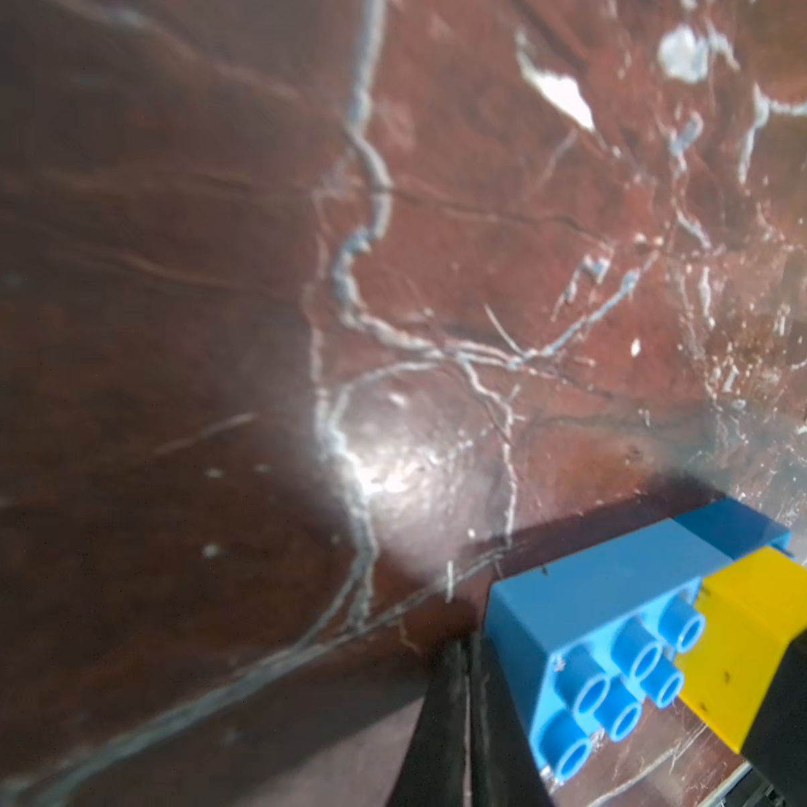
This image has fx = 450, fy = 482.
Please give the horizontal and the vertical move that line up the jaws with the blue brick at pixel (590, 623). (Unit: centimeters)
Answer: 2.5 cm right and 1.1 cm up, then it's aligned.
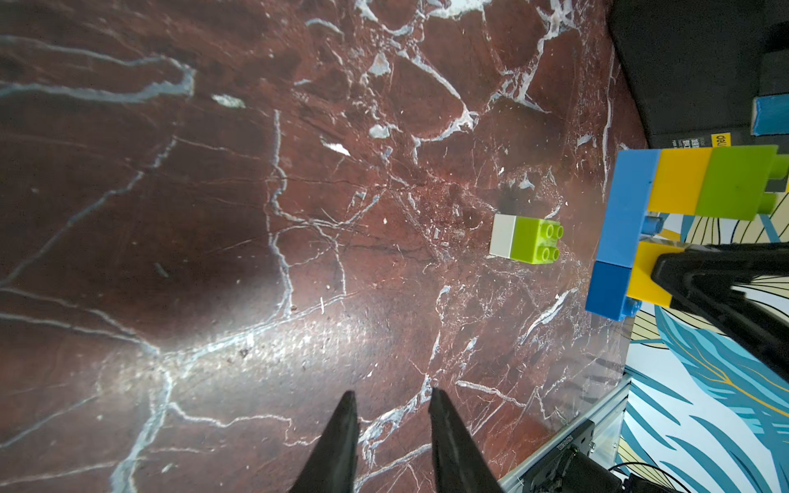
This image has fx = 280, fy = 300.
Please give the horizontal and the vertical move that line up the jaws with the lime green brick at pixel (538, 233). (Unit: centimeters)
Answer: 10.5 cm right and 0.5 cm up, then it's aligned.
